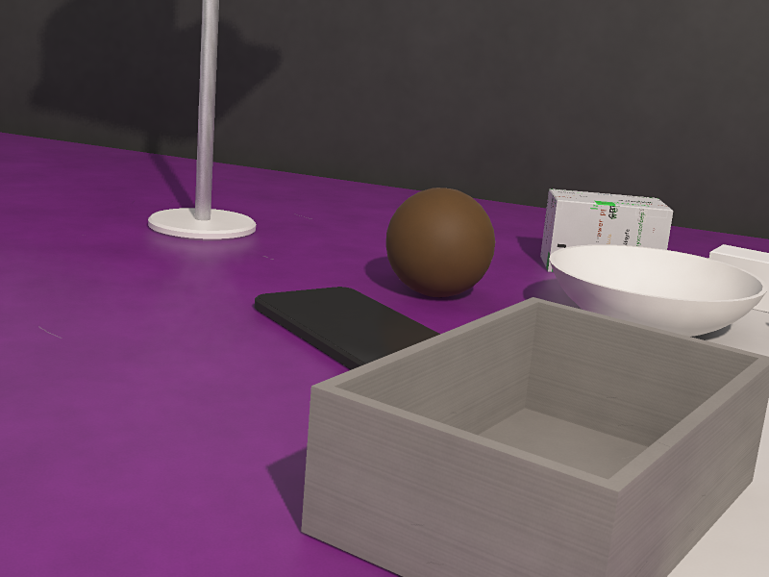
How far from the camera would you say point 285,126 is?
3.759 ft

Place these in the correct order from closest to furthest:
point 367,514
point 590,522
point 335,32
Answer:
point 590,522
point 367,514
point 335,32

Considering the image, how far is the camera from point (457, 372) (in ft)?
1.469

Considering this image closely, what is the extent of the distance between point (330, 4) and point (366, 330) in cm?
59.5

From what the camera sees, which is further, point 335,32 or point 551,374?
point 335,32

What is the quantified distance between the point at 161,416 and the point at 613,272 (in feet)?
1.215

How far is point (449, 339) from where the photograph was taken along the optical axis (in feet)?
1.429

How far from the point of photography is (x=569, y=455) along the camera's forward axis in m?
0.465

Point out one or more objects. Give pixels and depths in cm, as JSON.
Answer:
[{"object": "phone", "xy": [343, 323], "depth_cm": 60.7}, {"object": "box", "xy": [603, 221], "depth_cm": 78.7}]

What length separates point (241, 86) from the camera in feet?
3.775

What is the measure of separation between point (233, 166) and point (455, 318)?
533 millimetres

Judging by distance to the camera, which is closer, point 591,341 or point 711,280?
point 591,341

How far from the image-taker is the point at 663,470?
344mm

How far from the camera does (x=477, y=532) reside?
341mm

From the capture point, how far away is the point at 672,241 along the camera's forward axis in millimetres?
946

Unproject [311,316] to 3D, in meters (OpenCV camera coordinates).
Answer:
(-0.042, 0.017, 0.615)

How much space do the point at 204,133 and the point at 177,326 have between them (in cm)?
25.6

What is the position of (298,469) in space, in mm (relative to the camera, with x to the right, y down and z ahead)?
(-36, 75, 438)
